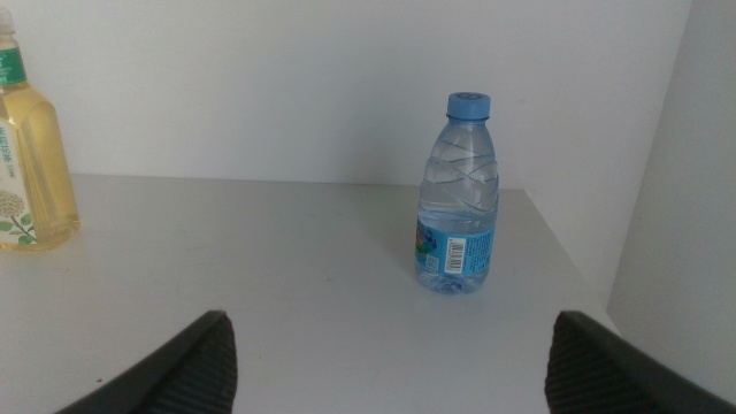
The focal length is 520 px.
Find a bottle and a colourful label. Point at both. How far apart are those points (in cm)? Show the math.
Bottle: pixel (458, 193), depth ≈ 40.9 cm
Colourful label: pixel (453, 254), depth ≈ 42.6 cm
Gap in the image plane ≈ 4.9 cm
Depth gap = 42.6 − 40.9 = 1.7 cm
Distance = √(gap in the image plane² + depth gap²) = √(4.9² + 1.7²) = 5.2 cm
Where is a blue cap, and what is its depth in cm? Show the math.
Pixel: (468, 104)
Opposite edges: (447, 104), (488, 108)
Size in the image = √((488 − 447)² + (108 − 104)²) = 41 px
Real size ≈ 3.1 cm
Depth = focal length × real size ÷ size in the image = 520 × 3.1 ÷ 41 = 39.3 cm
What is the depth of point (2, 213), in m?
0.458
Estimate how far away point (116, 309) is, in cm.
41.3
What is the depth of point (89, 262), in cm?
47.3
